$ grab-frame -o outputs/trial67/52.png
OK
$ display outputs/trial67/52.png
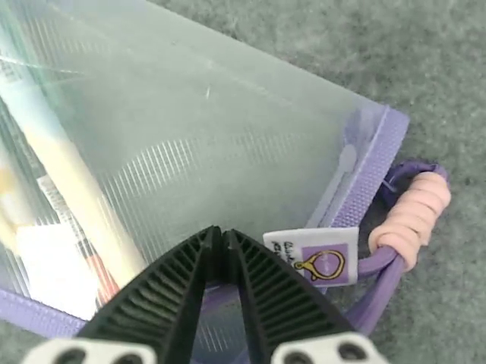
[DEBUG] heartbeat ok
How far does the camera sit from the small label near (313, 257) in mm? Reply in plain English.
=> Close to 113 millimetres.
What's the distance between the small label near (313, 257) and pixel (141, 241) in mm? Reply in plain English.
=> That's roughly 68 millimetres.
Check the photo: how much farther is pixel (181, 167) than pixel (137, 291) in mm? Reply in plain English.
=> Approximately 47 millimetres.
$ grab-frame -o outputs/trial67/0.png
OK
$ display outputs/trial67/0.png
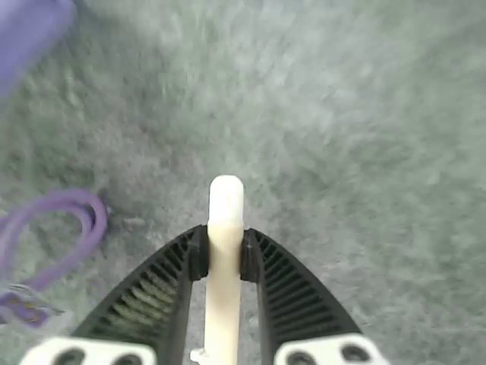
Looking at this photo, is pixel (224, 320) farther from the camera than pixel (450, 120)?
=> No
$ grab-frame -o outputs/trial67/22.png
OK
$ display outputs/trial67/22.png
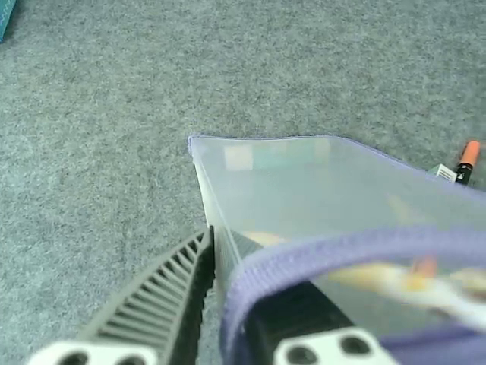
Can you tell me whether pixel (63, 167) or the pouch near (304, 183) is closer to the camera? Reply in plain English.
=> It's the pouch near (304, 183).
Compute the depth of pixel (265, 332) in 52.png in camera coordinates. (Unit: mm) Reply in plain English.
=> It's about 82 millimetres away.
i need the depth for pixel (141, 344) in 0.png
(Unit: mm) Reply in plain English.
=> It's roughly 76 millimetres from the lens.
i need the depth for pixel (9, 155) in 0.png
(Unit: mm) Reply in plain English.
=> 188 millimetres or so.
